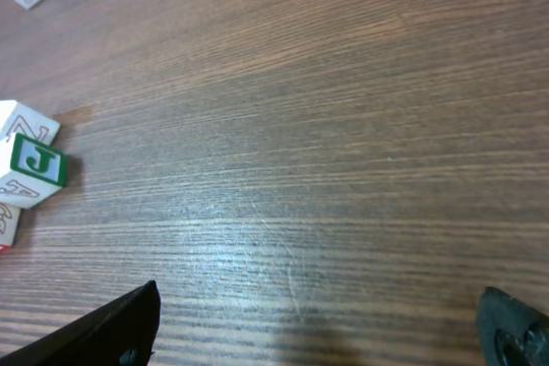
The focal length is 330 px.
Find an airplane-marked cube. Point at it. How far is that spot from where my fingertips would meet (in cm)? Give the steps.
Where the fingertips would meet: at (318, 303), depth ~ 9.5 cm
Airplane-marked cube: at (32, 164), depth ~ 19.3 cm
Forward = object depth - fingertip depth = 19.3 - 9.5 = 9.8 cm
Right of the fingertips ~ -17.0 cm
Down from the fingertips ~ -4.5 cm
Straight-line distance = sqrt(forward**2 + right**2 + down**2) = sqrt(9.8**2 + (-17.0)**2 + (-4.5)**2) = 20.1 cm
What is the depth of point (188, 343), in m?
0.131
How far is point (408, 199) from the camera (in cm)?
12.0
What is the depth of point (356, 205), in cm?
12.7
